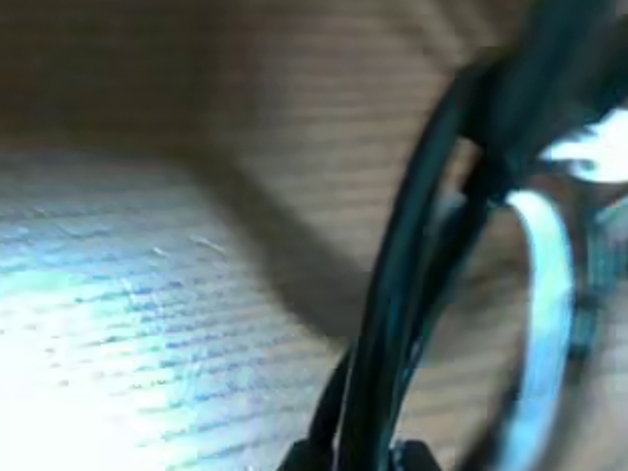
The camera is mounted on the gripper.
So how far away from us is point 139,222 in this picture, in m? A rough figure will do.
~0.13m
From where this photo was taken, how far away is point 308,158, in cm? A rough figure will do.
~14cm
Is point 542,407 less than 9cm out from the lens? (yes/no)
no
